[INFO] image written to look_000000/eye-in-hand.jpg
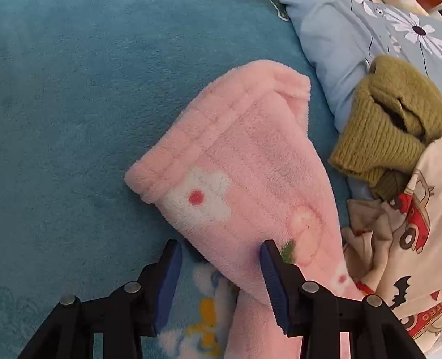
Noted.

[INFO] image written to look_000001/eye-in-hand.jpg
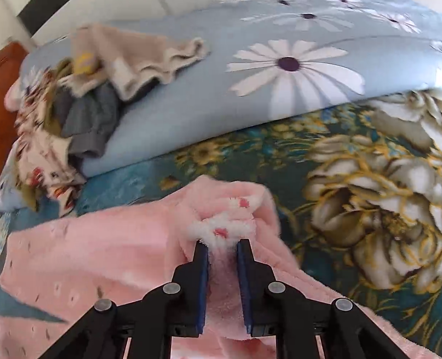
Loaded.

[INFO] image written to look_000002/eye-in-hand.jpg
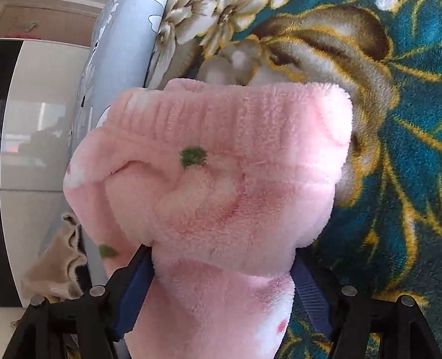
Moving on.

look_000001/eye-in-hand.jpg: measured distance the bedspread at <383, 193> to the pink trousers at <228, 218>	186 millimeters
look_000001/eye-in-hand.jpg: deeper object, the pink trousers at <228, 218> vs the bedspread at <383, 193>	the bedspread
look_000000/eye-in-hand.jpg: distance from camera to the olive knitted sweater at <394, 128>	147 millimeters
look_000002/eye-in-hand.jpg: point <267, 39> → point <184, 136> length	92 millimeters
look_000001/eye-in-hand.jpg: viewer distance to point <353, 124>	254 millimeters
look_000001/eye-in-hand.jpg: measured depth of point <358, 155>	228 millimeters
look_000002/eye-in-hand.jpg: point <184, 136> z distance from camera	104 millimeters
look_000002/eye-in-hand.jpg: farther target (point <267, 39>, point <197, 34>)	point <197, 34>
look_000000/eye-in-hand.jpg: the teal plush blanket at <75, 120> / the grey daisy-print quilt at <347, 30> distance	331 millimeters
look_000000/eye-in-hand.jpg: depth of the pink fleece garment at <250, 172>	116 millimeters
